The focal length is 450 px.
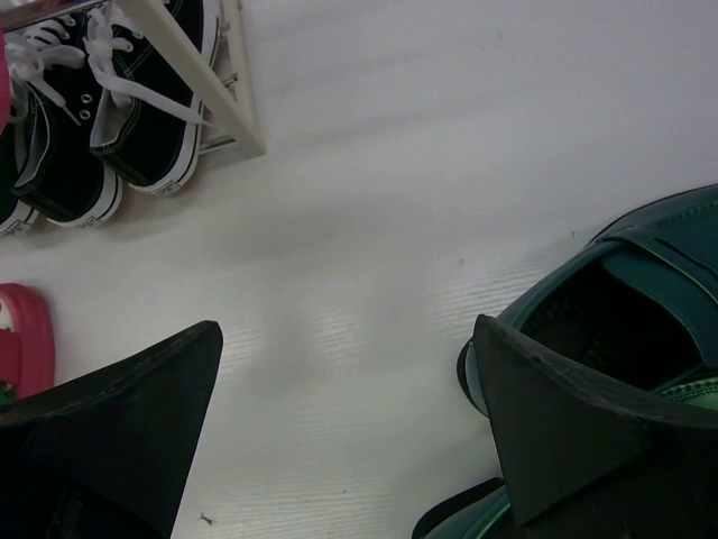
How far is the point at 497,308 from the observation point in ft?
1.144

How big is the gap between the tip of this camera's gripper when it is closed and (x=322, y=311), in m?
0.225

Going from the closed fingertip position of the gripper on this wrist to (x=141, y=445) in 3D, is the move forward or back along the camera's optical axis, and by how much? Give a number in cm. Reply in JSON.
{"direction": "back", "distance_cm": 5.2}

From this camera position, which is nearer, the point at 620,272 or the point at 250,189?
the point at 620,272

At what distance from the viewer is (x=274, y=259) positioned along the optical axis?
389 millimetres

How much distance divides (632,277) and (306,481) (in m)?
0.272

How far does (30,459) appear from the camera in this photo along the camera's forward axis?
0.065 m

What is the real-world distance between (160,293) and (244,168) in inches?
5.39

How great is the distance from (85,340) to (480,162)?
15.29 inches

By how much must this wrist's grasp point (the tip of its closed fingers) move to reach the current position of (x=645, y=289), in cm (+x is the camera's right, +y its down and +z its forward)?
(16.5, -1.0, 9.8)

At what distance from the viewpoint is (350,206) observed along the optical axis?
38.8cm

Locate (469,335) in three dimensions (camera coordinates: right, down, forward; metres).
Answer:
(0.085, 0.049, 0.349)

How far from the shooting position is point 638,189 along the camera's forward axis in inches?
13.76

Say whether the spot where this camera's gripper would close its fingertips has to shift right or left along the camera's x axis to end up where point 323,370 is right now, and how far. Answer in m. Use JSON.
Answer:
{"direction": "left", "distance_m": 0.025}

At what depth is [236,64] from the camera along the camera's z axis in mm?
408

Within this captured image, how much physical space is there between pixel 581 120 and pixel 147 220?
399 mm

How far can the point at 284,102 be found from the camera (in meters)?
0.422

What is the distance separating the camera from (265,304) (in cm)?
38.2

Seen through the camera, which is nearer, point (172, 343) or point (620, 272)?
point (172, 343)

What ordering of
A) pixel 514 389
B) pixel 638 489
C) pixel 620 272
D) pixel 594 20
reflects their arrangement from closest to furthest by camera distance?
pixel 638 489, pixel 514 389, pixel 620 272, pixel 594 20

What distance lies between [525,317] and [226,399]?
25.0 centimetres

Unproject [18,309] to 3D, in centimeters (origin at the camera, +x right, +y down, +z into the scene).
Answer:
(-30.6, 3.3, 39.1)

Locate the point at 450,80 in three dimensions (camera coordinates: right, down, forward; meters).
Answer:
(0.080, -0.173, 0.397)

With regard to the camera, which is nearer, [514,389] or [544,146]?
[514,389]

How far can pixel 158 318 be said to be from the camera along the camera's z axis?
15.58 inches

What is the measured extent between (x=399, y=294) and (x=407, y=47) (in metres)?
0.233

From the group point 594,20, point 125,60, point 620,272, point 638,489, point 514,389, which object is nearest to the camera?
point 638,489
